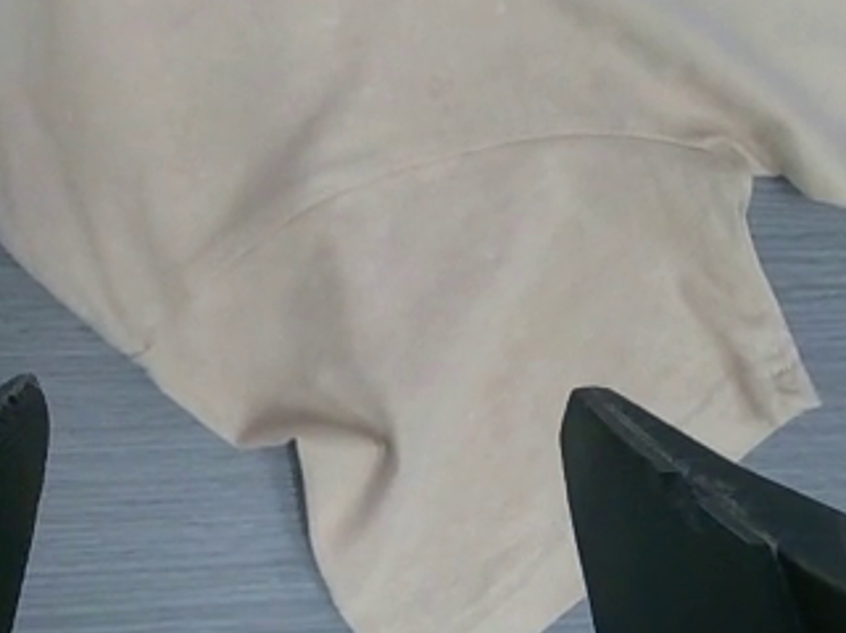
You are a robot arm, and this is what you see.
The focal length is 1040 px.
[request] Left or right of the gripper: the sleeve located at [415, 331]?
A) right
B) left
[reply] A
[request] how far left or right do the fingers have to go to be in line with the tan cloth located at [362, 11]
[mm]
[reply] 13 mm to the right
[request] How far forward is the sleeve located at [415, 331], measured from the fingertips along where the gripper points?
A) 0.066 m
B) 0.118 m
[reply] B
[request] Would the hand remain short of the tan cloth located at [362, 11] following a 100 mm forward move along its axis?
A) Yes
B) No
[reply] A
